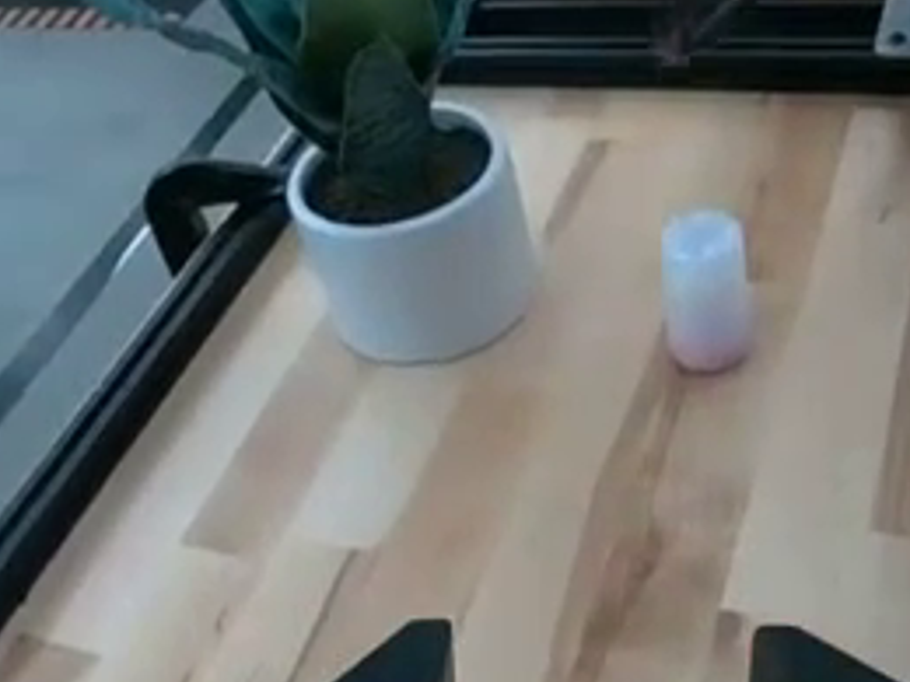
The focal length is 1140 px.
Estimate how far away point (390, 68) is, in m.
0.41
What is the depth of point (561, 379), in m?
0.48
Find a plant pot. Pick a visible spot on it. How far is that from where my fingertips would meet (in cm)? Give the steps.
Where the fingertips would meet: pixel (609, 669), depth ≈ 11.0 cm
Plant pot: pixel (428, 274), depth ≈ 47.0 cm
Ahead = object depth − fingertip depth = 47.0 − 11.0 = 36.0 cm
Right of the fingertips ≈ -4.1 cm
Down from the fingertips ≈ -10.1 cm
Total distance = √(ahead² + right² + down²) = √(36.0² + (-4.1)² + (-10.1)²) = 37.6 cm
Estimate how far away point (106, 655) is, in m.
0.43
